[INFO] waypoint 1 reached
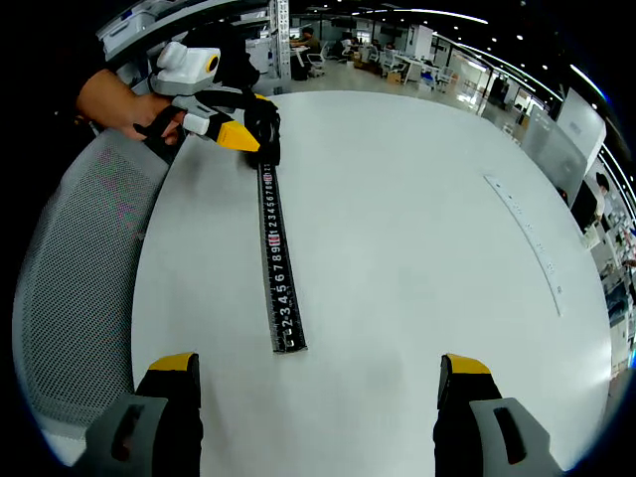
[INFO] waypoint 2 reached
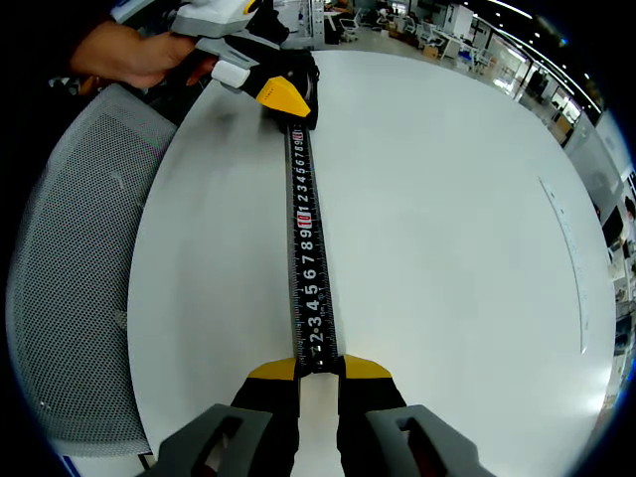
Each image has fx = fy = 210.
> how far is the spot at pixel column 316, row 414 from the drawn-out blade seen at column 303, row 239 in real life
The segment joining the drawn-out blade seen at column 303, row 239 and the spot at pixel column 316, row 414 has a length of 0.120 meters.
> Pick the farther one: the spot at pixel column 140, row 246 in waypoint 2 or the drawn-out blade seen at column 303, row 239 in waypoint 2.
Of the pair the spot at pixel column 140, row 246 in waypoint 2 and the drawn-out blade seen at column 303, row 239 in waypoint 2, the one farther out is the spot at pixel column 140, row 246 in waypoint 2.
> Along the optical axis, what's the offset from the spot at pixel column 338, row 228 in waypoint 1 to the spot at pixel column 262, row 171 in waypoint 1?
From the camera, the spot at pixel column 262, row 171 in waypoint 1 is more distant than the spot at pixel column 338, row 228 in waypoint 1 by 0.036 meters.
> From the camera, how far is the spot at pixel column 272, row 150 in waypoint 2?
The range from the camera to the spot at pixel column 272, row 150 in waypoint 2 is 0.183 meters.
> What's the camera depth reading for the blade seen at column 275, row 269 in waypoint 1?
The camera is separated from the blade seen at column 275, row 269 in waypoint 1 by 0.178 meters.
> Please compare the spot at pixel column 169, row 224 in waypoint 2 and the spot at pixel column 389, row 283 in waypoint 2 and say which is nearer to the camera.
Of the spot at pixel column 169, row 224 in waypoint 2 and the spot at pixel column 389, row 283 in waypoint 2, the lower depth value goes to the spot at pixel column 389, row 283 in waypoint 2.
